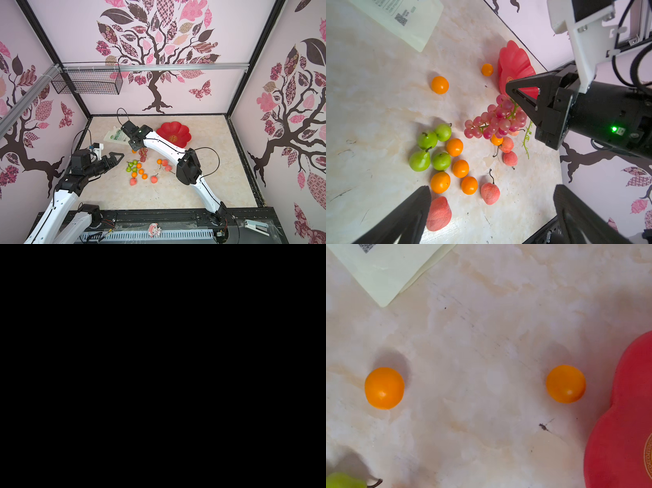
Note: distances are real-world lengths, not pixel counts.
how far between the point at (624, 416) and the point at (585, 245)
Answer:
166 mm
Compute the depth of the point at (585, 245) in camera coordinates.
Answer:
297 mm
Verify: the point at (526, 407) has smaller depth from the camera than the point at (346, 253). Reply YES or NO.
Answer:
NO
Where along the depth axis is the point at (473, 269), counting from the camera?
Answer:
257 mm
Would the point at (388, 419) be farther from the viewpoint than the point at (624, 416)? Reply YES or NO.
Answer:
NO
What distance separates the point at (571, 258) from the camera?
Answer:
291 mm
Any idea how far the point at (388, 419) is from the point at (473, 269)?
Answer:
155 mm
